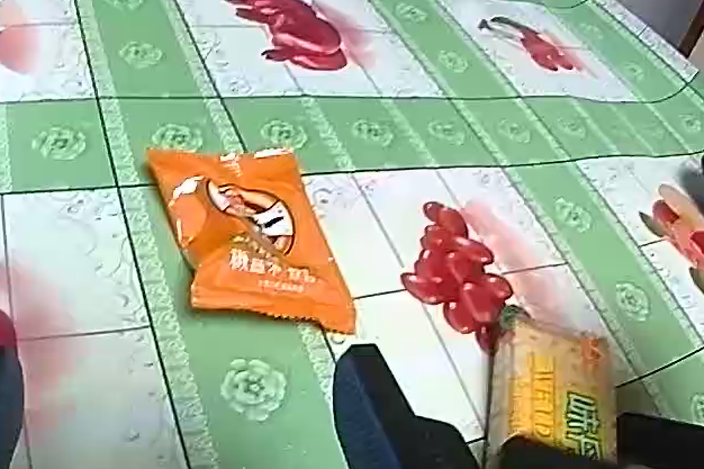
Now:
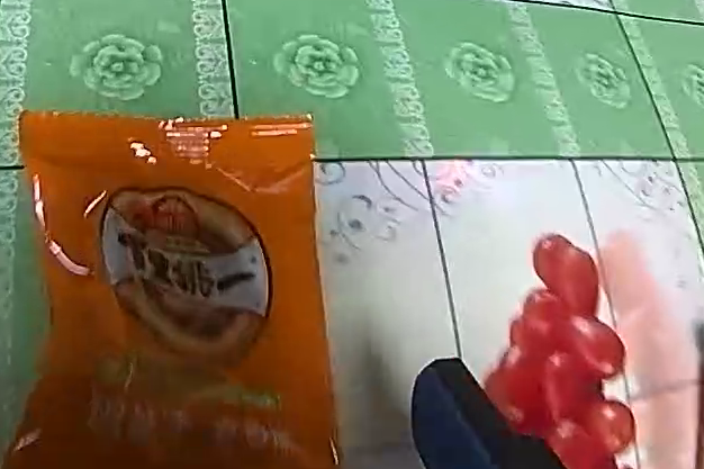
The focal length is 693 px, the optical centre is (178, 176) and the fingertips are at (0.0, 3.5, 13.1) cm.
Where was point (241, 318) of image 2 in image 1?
[280, 239]
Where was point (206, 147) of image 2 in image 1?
[244, 167]
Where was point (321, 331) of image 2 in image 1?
[324, 241]
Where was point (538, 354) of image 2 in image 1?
[439, 253]
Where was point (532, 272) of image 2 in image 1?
[425, 218]
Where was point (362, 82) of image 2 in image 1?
[309, 141]
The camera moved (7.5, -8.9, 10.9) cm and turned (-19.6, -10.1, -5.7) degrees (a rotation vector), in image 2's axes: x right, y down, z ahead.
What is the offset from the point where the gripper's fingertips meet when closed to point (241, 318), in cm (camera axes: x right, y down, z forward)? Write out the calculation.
In image 1: (280, 239)
Lens distortion: small
With the camera's turn undone = (280, 239) rotated by (19.6, 10.1, 5.7) degrees = (420, 13)
Disparity in y = 13 − 318 = -305 px
Pixels from centre = 13 − 176 = -163 px
Depth = (focal length × move down − pixels from centre × move ahead) / disparity = (693 × (-8.9) − (-163) × 10.9) / (-305) = (-6167.7 − (-1776.7)) / (-305) = -4391 / (-305) = 14.4 cm
Right of the camera = (x − centre x) × depth / focal length = (241 − 178) × 14.4 / 693 = 1.3 cm
Down from the camera = (y − centre y) × depth / focal length = (318 − 176) × 14.4 / 693 = 3.0 cm
Offset = (right, down, depth) − fingertips = (1.3, 3.0, 14.4) − (0.0, 3.5, 13.1) = (1.3, -0.5, 1.3) cm
Between the fingers? maybe
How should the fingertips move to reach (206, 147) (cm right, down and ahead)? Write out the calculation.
In image 1: (244, 167)
Lens distortion: small
With the camera's turn undone = (244, 167) rotated by (19.6, 10.1, 5.7) degrees = (394, -72)
Disparity in y = -72 − 147 = -219 px
Pixels from centre = -72 − 176 = -248 px
Depth = (focal length × move down − pixels from centre × move ahead) / disparity = (693 × (-8.9) − (-248) × 10.9) / (-219) = (-6167.7 − (-2703.2)) / (-219) = -3464.5 / (-219) = 15.8 cm
Right of the camera = (x − centre x) × depth / focal length = (206 − 178) × 15.8 / 693 = 0.6 cm
Down from the camera = (y − centre y) × depth / focal length = (147 − 176) × 15.8 / 693 = -0.7 cm
Offset = (right, down, depth) − fingertips = (0.6, -0.7, 15.8) − (0.0, 3.5, 13.1) = (0.6, -4.2, 2.7) cm
Between the fingers? no
